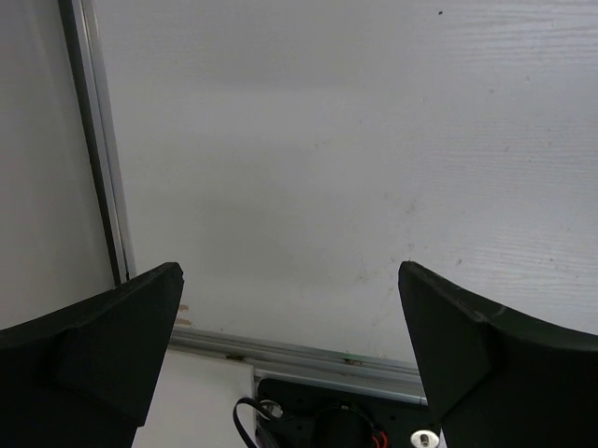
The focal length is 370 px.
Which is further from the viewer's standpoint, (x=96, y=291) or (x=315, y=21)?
(x=96, y=291)

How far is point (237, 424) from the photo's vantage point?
0.378 metres

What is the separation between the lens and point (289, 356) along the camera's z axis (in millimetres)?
394

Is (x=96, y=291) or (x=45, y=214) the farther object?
(x=96, y=291)

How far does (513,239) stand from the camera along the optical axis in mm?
300

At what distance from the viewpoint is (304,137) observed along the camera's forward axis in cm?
31.1

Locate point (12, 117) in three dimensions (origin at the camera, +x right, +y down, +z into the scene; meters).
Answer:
(-0.270, -0.105, 0.337)

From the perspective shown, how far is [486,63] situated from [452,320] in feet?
0.793

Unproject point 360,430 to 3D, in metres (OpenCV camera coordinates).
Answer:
(0.060, 0.205, 0.369)

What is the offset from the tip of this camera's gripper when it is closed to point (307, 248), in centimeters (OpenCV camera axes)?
(1.2, 0.2, 19.6)

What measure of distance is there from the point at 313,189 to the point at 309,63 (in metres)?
0.102

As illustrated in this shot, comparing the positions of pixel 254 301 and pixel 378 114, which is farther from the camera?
pixel 254 301

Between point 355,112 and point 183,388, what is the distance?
0.372 metres

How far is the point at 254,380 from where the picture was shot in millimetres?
416

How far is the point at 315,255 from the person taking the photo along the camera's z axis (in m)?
0.346

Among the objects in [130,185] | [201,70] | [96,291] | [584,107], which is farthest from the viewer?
[96,291]

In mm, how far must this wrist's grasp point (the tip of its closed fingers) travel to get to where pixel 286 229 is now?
195

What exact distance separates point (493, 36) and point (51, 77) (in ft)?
1.343

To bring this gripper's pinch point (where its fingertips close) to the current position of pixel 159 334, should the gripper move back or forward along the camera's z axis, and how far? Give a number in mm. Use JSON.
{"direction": "back", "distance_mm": 24}

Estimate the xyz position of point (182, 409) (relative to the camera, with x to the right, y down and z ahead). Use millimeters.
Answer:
(-149, 225, 453)

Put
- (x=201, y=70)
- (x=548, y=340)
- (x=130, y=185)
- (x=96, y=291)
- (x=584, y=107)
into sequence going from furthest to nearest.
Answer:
(x=96, y=291) > (x=130, y=185) > (x=201, y=70) > (x=584, y=107) > (x=548, y=340)

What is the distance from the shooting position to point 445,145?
28.8 centimetres

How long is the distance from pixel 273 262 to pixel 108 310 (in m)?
0.266

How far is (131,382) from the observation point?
4.12 inches

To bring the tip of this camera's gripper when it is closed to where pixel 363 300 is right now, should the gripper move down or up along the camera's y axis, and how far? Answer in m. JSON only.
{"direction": "down", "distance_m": 0.052}

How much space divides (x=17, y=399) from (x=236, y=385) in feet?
1.263

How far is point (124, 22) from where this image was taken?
0.313m
